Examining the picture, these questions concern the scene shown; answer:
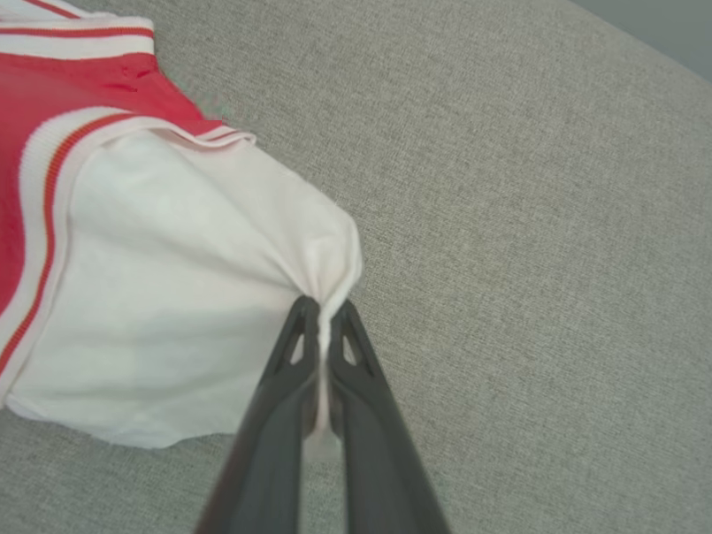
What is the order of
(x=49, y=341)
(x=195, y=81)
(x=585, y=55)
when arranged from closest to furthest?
(x=49, y=341)
(x=195, y=81)
(x=585, y=55)

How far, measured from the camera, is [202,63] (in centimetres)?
18.2

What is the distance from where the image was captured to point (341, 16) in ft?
0.673

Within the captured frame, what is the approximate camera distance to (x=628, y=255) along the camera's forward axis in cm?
22.5

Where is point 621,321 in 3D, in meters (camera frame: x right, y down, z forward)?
(0.124, 0.026, 0.218)

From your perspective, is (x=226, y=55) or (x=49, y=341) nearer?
(x=49, y=341)

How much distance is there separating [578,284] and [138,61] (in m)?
0.218

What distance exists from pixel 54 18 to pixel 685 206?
1.025ft

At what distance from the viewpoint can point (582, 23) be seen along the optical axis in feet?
0.824

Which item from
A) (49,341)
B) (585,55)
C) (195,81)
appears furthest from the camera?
(585,55)

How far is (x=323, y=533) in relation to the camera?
16.9cm

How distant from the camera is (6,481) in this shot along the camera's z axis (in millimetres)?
143

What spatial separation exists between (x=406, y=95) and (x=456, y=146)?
33 mm

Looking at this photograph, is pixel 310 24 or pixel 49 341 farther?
pixel 310 24

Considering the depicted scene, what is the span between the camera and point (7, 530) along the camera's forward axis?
14.2 cm

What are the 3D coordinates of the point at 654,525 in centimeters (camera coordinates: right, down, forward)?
(13.7, 11.9, 21.0)

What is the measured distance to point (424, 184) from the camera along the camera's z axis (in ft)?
0.656

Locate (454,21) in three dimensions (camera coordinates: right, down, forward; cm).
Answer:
(4.9, -12.3, 22.3)

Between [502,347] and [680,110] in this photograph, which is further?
[680,110]

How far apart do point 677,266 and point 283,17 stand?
9.00 inches

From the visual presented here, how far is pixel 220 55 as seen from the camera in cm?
18.5

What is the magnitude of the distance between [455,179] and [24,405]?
0.195 metres

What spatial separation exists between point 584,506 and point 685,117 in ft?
0.699
